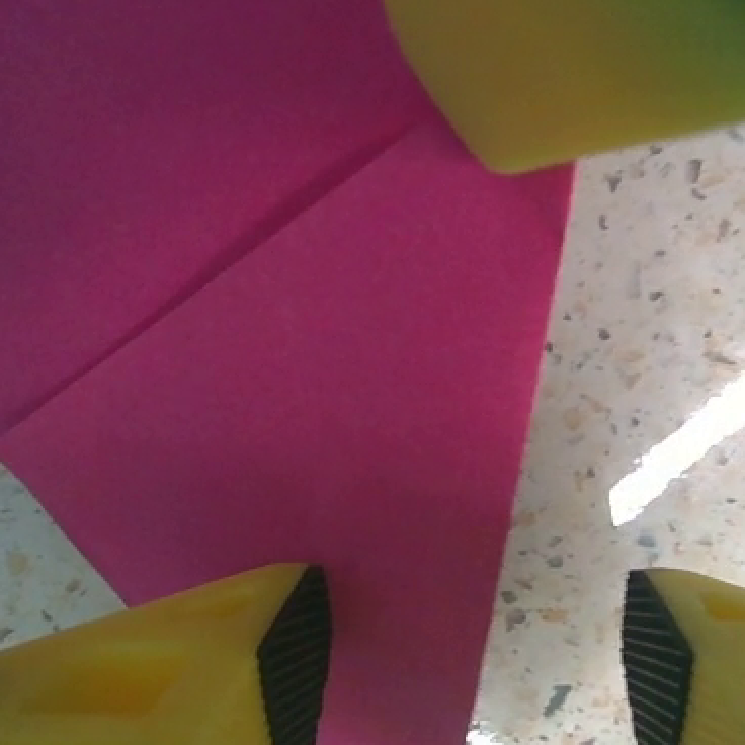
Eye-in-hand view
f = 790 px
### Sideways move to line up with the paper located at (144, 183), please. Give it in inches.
I'd say 1.8 in left.

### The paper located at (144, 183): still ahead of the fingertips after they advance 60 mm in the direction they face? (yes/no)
No.

